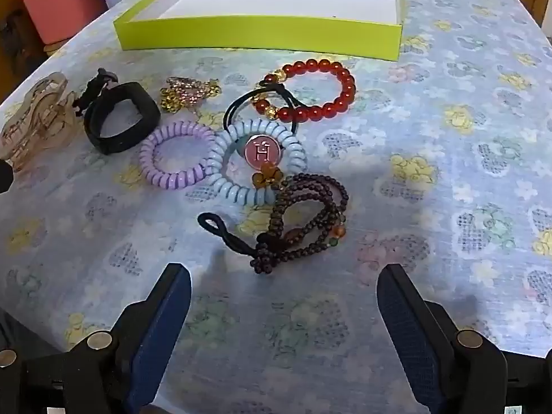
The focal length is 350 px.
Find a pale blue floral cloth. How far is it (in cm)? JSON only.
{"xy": [468, 153], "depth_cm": 19.2}
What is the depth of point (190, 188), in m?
0.192
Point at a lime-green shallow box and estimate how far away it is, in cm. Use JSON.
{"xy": [341, 10], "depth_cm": 32.5}
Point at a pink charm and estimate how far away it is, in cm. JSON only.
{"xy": [260, 151], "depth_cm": 19.3}
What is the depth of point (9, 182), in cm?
15.5
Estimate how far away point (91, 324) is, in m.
0.141
